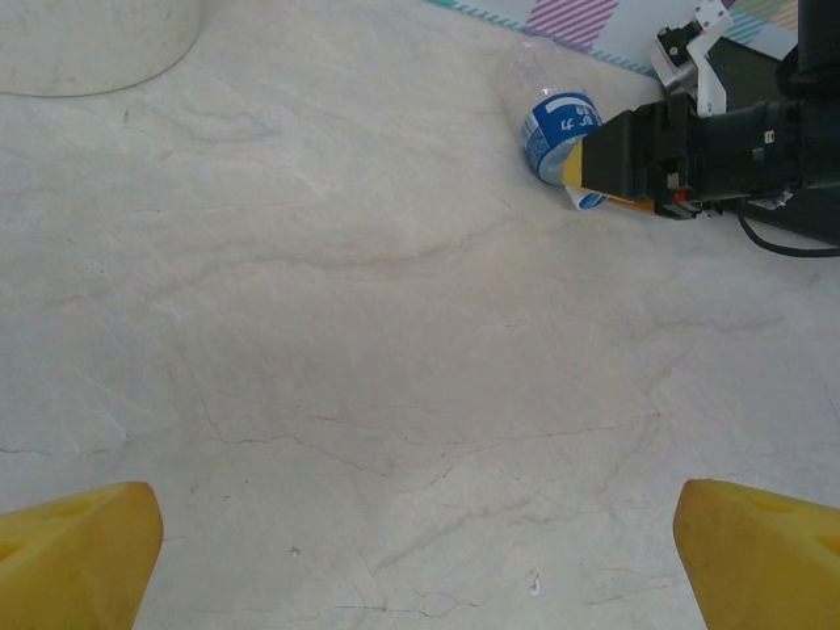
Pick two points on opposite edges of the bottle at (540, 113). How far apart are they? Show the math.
Actual size ≈ 6.7 cm
Opposite edges: (512, 126), (585, 93)
Size in the image = sqrt((585 - 512)^2 + (126 - 93)^2) = 80 px
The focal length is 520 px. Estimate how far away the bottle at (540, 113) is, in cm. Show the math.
Distance = focal length * actual size / size in the image = 520 * 6.7 / 80 = 43.5 cm
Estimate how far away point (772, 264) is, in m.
0.502
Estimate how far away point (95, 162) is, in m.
0.332
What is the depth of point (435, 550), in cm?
28.3
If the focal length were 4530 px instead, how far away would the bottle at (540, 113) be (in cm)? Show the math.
Distance = focal length * actual size / size in the image = 4530 * 6.7 / 80 = 379.4 cm
